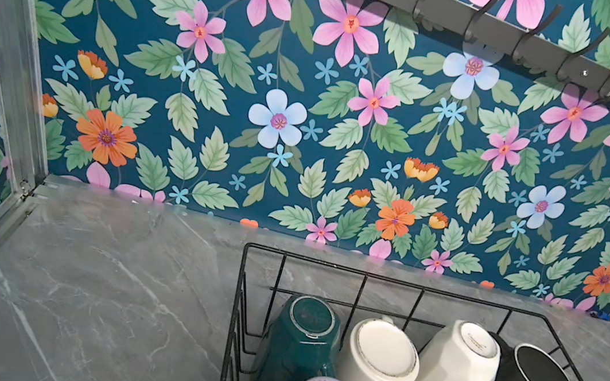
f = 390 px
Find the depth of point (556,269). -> 29.9 inches.
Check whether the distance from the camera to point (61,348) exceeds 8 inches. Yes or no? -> Yes.
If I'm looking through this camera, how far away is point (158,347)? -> 17.8 inches.
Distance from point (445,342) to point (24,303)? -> 18.9 inches.
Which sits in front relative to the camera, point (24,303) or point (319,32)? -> Point (24,303).
